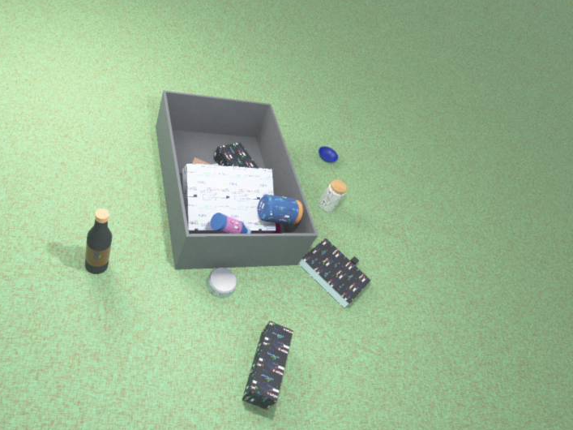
Give the depth of the spot at pixel <211, 247> relative to the camera. Tell me briefly. Answer: 1.27 m.
Is the book at <334, 273> farther from the camera than the bottle at <98, 244>, or is it the other way around? Tell me briefly. Answer: I think the book.
what is distance of the can at <221, 282> to the camera
Tell me briefly. Answer: Its depth is about 1.30 m.
depth of the spot at pixel <42, 158>
Tell me briefly. Answer: 1.38 m.
I'd like to know the distance between the book at <334, 273> and the bottle at <98, 244>. Tell me briefly. Answer: The distance is about 0.73 m.
